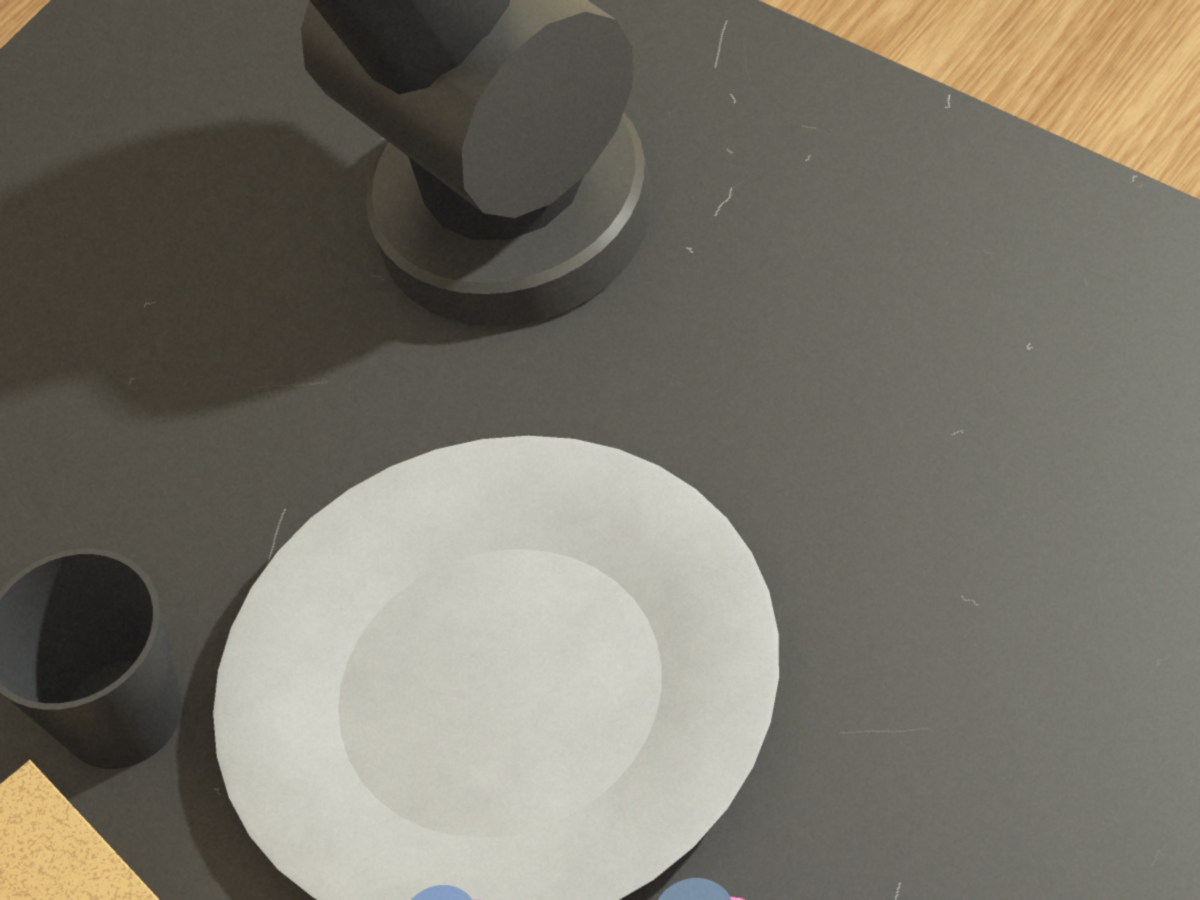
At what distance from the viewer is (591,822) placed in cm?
129.7

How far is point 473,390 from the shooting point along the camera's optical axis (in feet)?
4.763

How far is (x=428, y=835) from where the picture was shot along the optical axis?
1309 millimetres

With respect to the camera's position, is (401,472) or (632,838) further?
(401,472)

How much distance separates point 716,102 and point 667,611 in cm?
31.4

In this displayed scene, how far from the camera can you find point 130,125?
1592 mm

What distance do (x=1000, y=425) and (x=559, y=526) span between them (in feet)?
0.704

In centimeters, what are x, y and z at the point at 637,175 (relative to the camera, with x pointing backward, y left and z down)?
(-146.8, -1.9, -13.8)

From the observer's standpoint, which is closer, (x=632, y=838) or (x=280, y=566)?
(x=632, y=838)

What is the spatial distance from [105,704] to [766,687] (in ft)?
0.966

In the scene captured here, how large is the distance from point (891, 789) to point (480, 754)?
0.188 meters

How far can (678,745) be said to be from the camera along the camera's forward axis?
1.309m

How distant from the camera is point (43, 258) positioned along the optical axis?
1549 millimetres

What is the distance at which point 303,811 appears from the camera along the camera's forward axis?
4.326 feet

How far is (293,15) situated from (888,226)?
37.2 centimetres

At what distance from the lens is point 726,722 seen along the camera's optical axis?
130.6cm

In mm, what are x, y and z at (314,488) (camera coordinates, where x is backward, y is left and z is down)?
(-1434, 140, 19)

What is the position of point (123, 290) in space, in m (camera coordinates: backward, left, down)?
(-1.527, 0.249, -0.083)

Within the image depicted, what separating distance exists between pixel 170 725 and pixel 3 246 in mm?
331

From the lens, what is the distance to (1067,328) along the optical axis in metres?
1.412
